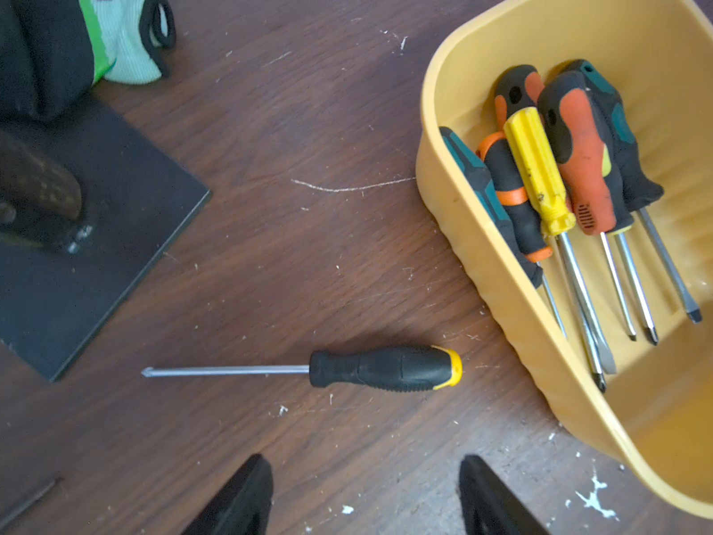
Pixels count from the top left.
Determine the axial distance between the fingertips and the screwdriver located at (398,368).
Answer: 68 mm.
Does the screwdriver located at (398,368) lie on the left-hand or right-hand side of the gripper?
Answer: My answer: right.
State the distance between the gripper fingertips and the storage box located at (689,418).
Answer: Something like 213 mm.
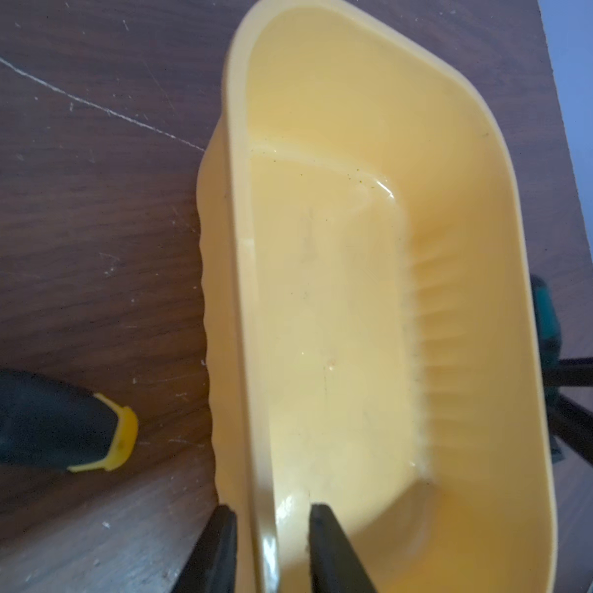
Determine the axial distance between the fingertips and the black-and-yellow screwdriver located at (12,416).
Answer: 10 mm.
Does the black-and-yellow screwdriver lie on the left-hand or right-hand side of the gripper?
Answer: My answer: left.
